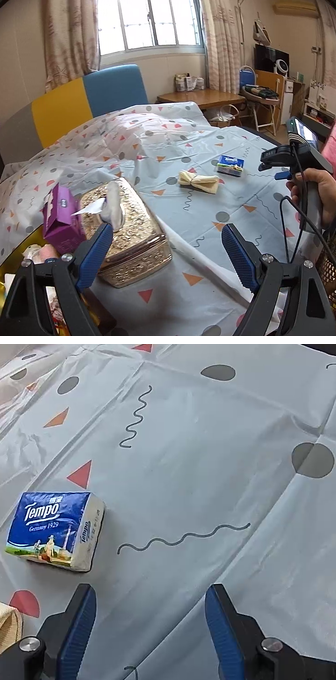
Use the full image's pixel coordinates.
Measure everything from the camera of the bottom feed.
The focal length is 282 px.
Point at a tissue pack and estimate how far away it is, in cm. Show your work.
Pixel: (55, 532)
Endpoints: (46, 563), (63, 491)
Apparent span = √((63 − 46)² + (563 − 491)²) = 74 px
Physical span ≈ 5.3 cm
Depth = focal length × physical span / apparent span = 282 × 5.3 / 74 = 20.2 cm
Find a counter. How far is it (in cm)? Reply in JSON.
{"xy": [248, 452], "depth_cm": 18.5}
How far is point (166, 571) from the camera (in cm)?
17.5
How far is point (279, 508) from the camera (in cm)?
16.2
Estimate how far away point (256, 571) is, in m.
0.15
